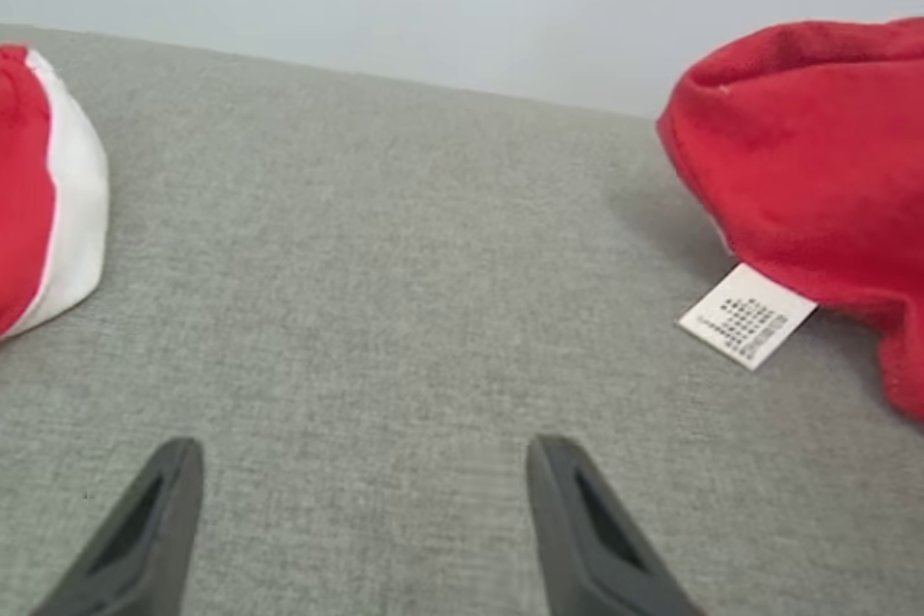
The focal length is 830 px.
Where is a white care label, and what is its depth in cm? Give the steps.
Position in the image: (745, 315)
Opposite edges: (718, 285), (779, 345)
Size in pixels = √((779 - 718)² + (345 - 285)²) = 86 px
True size ≈ 2.4 cm
Distance = focal length · true size / size in pixels = 830 · 2.4 / 86 = 23.2 cm
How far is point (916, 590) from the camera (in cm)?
17.4
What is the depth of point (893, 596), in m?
0.173
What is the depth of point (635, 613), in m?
0.077
